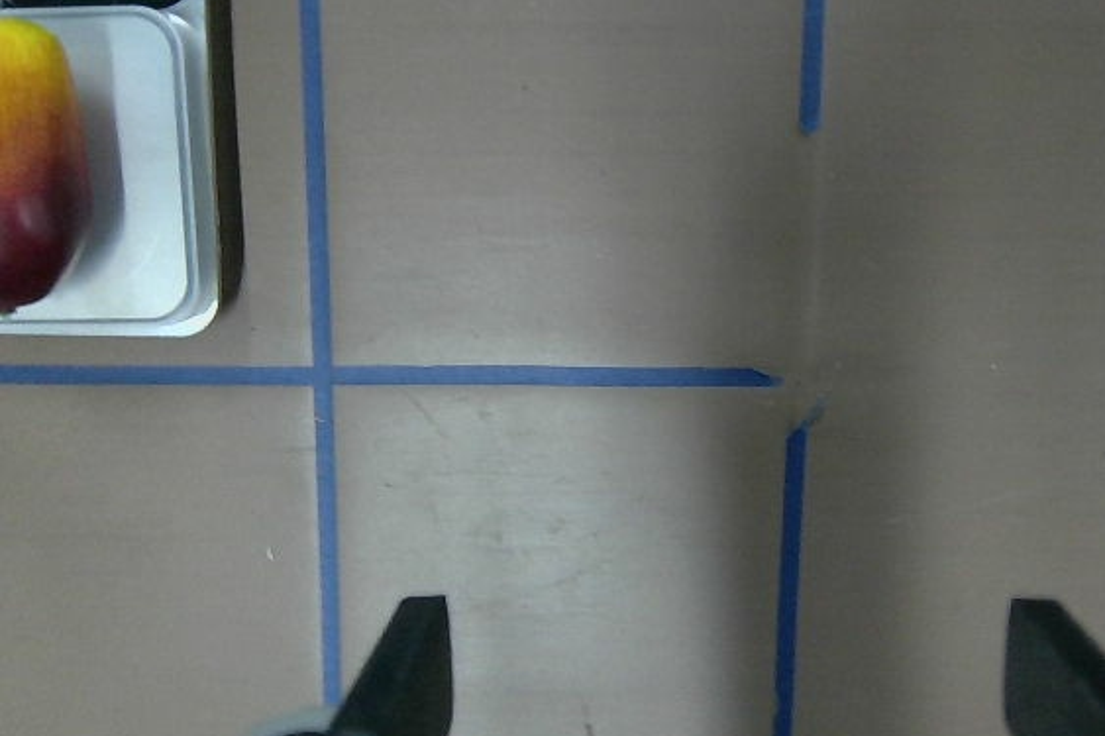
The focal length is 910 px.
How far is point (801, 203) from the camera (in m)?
0.437
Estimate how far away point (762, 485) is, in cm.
45.6
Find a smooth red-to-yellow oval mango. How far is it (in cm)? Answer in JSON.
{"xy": [46, 187], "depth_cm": 37.2}
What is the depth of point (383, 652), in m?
0.129
